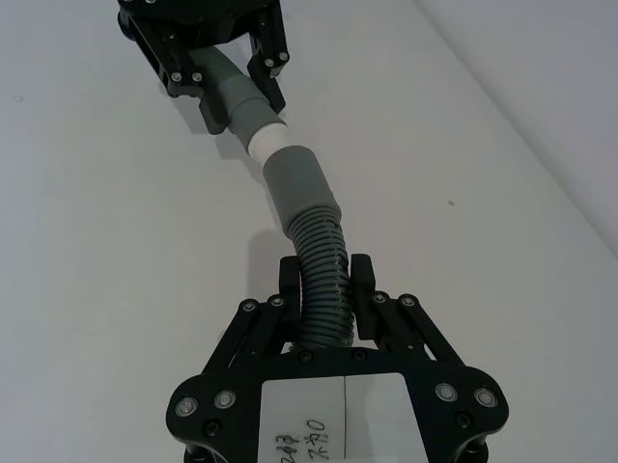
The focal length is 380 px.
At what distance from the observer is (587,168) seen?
0.384 meters

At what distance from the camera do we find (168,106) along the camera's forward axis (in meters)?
0.289

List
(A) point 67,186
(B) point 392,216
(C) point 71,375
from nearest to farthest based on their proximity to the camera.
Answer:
(C) point 71,375, (A) point 67,186, (B) point 392,216

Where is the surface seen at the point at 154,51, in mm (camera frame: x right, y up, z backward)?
(-76, 87, -182)

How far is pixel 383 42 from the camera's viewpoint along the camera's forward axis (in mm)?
400

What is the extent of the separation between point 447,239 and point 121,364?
23.2cm

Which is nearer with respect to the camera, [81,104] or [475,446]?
[475,446]

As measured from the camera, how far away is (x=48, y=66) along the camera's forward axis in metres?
0.282

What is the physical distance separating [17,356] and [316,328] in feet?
0.506

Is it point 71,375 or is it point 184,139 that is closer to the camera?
point 71,375

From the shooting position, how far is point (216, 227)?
249 millimetres

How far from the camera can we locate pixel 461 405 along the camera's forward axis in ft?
0.342

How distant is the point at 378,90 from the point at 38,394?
33.8cm

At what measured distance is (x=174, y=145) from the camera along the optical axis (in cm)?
27.3

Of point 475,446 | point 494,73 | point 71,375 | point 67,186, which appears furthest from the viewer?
point 494,73

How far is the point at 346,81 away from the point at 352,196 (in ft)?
0.427

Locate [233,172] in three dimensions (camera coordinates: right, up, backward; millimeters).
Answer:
(-56, 43, -274)

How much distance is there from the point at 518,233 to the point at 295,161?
0.737 feet

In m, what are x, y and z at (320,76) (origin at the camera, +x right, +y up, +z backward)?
(0.008, 0.142, -0.347)

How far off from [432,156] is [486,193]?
5.6 cm

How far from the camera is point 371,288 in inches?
6.17

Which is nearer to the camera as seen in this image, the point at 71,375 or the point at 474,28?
the point at 71,375

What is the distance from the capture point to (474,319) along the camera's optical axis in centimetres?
25.9
